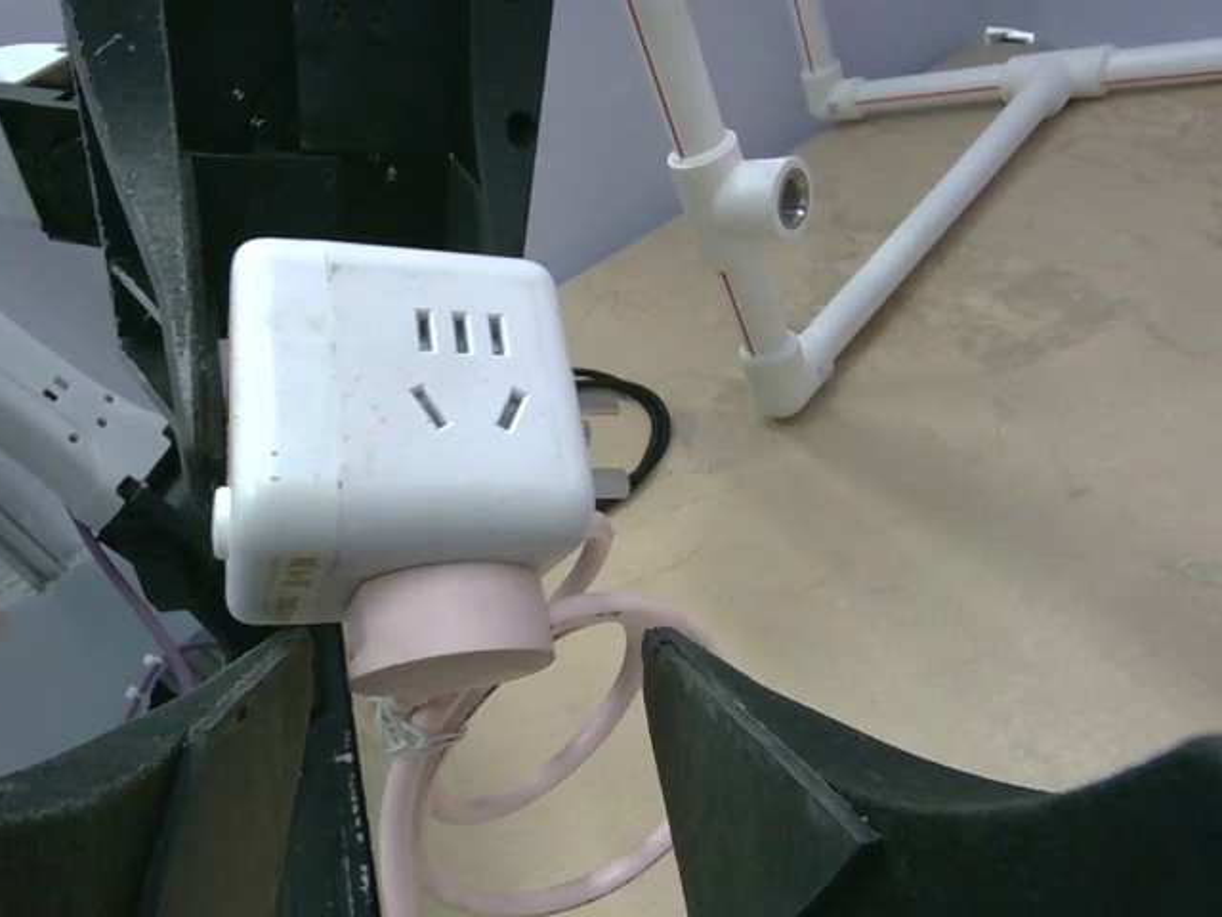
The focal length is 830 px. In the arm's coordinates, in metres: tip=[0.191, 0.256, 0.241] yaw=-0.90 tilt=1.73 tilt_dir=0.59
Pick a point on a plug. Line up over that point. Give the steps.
Plug: pixel (403, 501)
Going straight down, the gripper lands at: (478, 617)
Error right in the picture: about 0.004 m
Error up in the picture: about -0.007 m (as if seen from straight overhead; perspective puts the point's pixel above the landing spot)
Picture right, in the arm's axes = (cos(yaw), sin(yaw)) = (cos(-0.90), sin(-0.90)) = (0.622, -0.783)
Picture up, in the arm's axes = (-sin(yaw), cos(yaw)) = (0.783, 0.622)
Move = error right * picture right + error up * picture up = 0.004 * (0.622, -0.783) + (-0.007) * (0.783, 0.622) = (-0.003, -0.007) m
New position = tip + move = (0.191, 0.256) + (-0.003, -0.007) = (0.188, 0.249) m
Distance to move = sqrt((-0.003)^2 + (-0.007)^2) = 0.008 m
Already lined up (within 0.02 m)? 0.008 < 0.02, so yes
